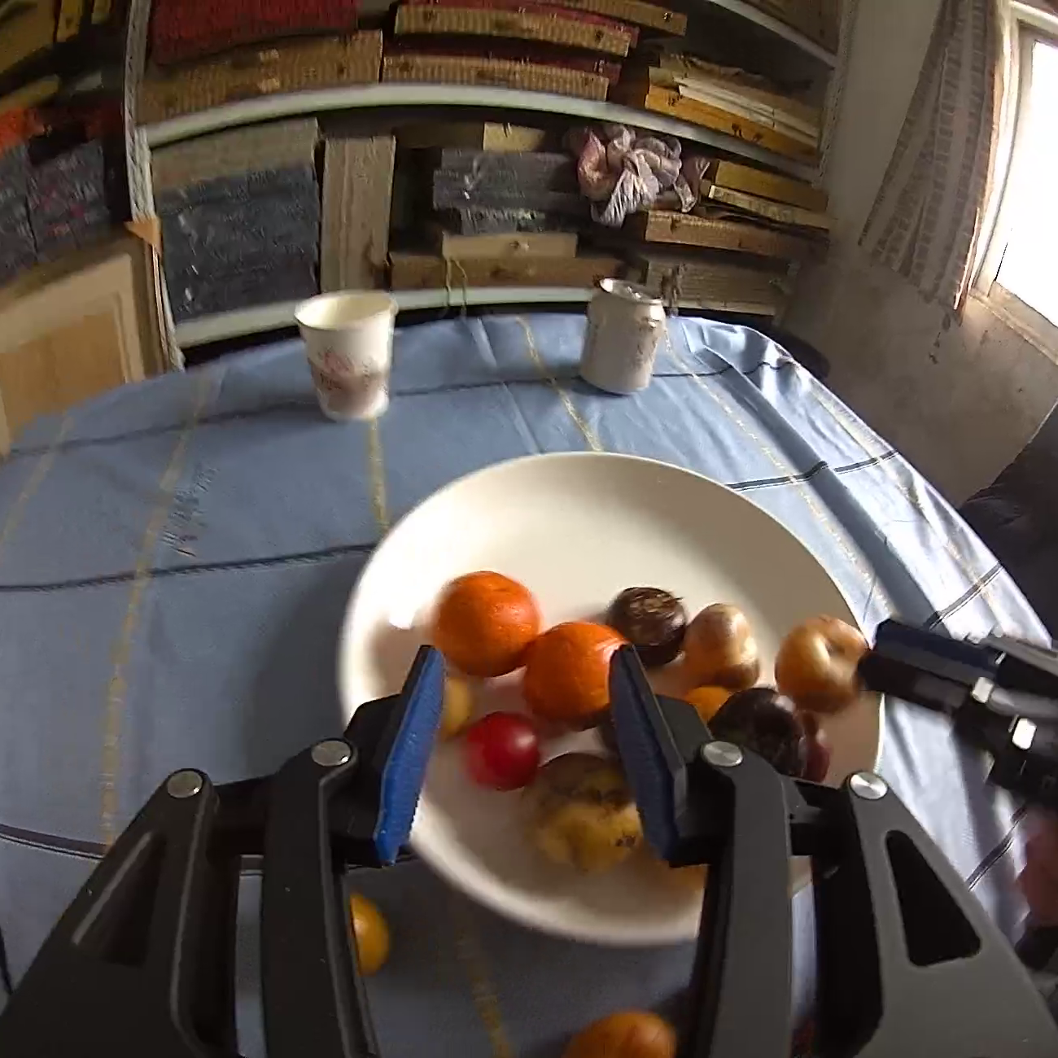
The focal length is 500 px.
<question>Which way, right or left in the camera view, would the dark brown wrinkled fruit seen at (756, 718) need to slide to close the horizontal gap with the orange seen at (489, 618)? Answer in JSON.</question>
<answer>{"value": "left"}</answer>
<question>Turn this picture upside down. Is the orange seen at (489, 618) then on the left or right of the dark brown wrinkled fruit seen at (756, 718)? Answer in JSON.</question>
<answer>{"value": "right"}</answer>
